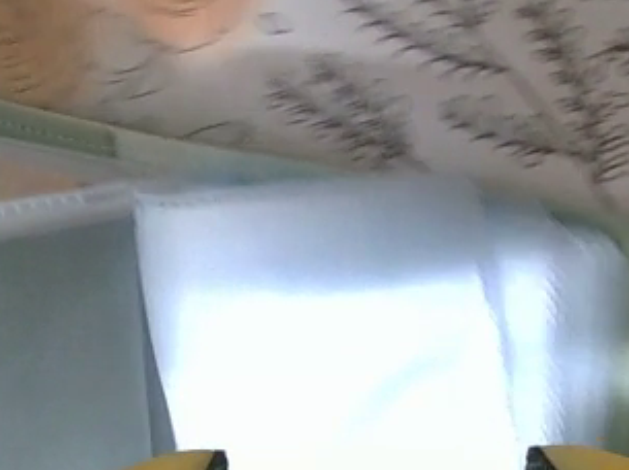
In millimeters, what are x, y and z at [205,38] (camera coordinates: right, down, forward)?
(-17, -32, 129)

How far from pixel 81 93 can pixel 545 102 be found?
85 millimetres

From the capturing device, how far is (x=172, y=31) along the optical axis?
0.132 m

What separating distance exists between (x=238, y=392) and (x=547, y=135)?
0.070 metres

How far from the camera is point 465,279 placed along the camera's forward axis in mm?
116

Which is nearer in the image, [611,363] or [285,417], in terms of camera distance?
[611,363]

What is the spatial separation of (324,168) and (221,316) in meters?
0.032

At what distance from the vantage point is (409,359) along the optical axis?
4.90 inches

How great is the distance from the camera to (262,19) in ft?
0.401

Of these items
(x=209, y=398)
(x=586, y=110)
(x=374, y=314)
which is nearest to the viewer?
(x=586, y=110)

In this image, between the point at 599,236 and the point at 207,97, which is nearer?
the point at 599,236

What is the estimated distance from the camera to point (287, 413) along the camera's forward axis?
13.9 centimetres

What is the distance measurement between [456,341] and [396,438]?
0.071 ft

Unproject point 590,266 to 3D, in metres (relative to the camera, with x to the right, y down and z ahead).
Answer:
(0.038, 0.004, 0.109)

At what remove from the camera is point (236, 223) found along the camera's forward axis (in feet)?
0.434

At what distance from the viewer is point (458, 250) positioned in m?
0.115

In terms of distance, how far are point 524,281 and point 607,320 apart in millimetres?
13

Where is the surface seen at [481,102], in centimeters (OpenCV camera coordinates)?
(2.3, -1.8, 10.9)

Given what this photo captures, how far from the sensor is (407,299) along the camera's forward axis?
4.78 inches

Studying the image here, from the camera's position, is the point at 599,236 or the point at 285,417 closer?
the point at 599,236

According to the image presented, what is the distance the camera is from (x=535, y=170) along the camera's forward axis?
10.9cm

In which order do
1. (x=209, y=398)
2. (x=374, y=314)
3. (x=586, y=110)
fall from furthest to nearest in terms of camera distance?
(x=209, y=398)
(x=374, y=314)
(x=586, y=110)
